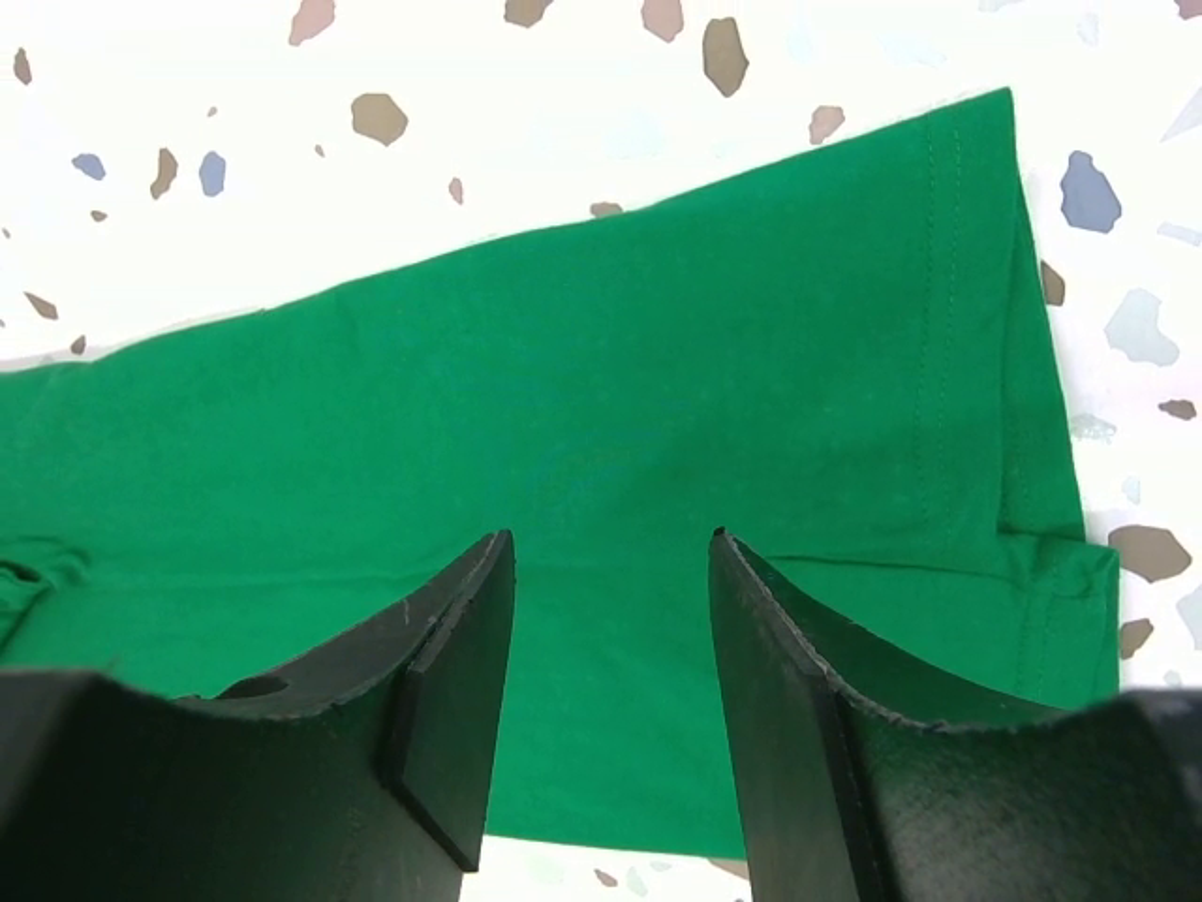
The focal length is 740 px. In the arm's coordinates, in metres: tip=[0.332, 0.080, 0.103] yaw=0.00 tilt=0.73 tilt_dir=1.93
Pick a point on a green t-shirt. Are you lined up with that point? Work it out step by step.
Green t-shirt: pixel (795, 356)
Where the gripper would land if lowered vertically: (694, 467)
Offset right in the picture ≈ 0.029 m
Offset up in the picture ≈ 0.035 m
Picture right, in the arm's axes = (cos(yaw), sin(yaw)) = (cos(0.00), sin(0.00)) = (1.000, 0.000)
Picture up, in the arm's axes = (-sin(yaw), cos(yaw)) = (0.000, 1.000)
Move = offset right · picture right + offset up · picture up = 0.029 · (1.000, 0.000) + 0.035 · (0.000, 1.000) = (0.029, 0.035) m
Target = tip + move = (0.332, 0.080) + (0.029, 0.035) = (0.361, 0.115) m
Distance to move = √(0.029² + 0.035²) = 0.045 m
Lined up (within 0.02 m)? 0.045 ≥ 0.02, so no
